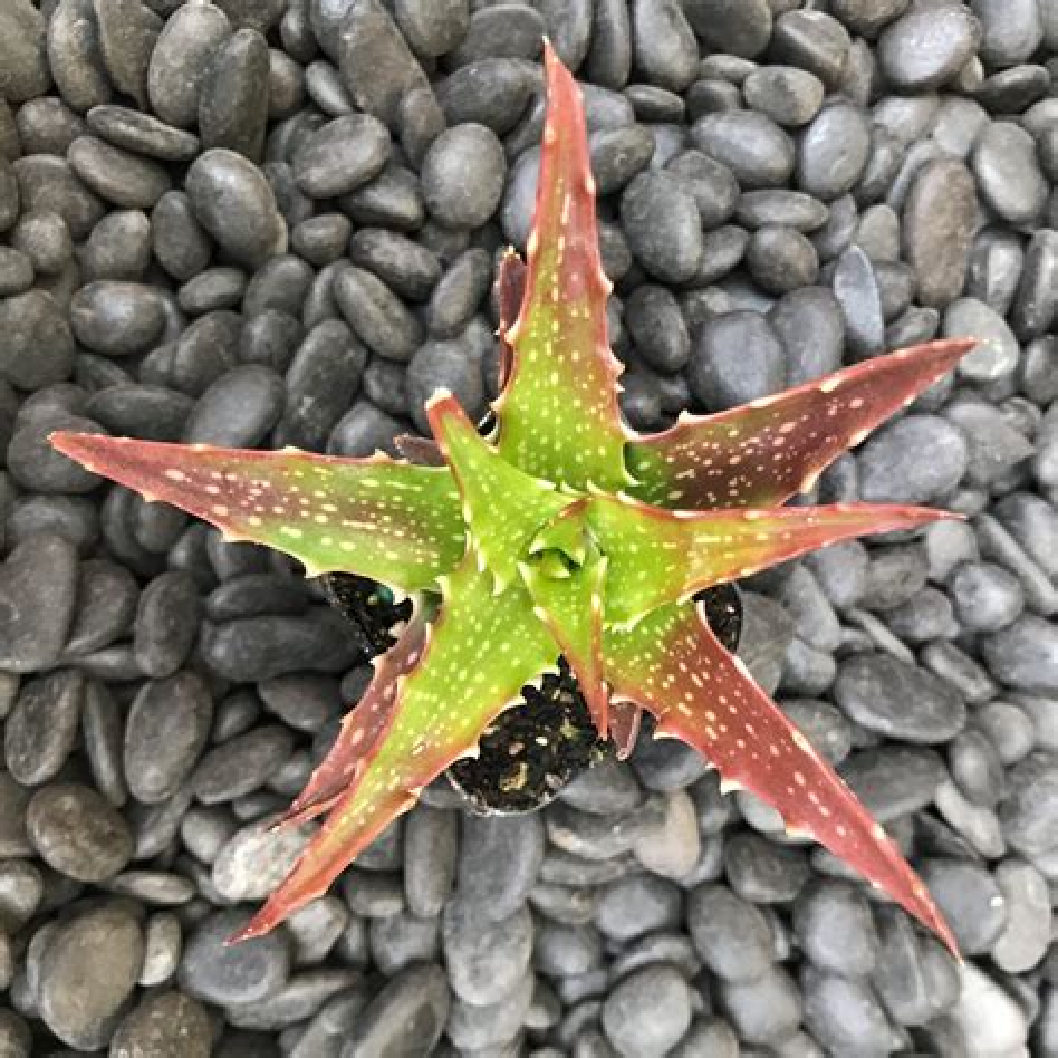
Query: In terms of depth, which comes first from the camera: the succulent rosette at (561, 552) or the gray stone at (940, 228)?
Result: The succulent rosette is closest.
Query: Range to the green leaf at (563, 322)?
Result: Close to 31.1 cm.
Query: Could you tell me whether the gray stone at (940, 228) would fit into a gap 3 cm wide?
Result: yes
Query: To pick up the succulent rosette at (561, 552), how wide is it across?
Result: About 15.8 cm across.
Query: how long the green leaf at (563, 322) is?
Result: About 7.8 cm.
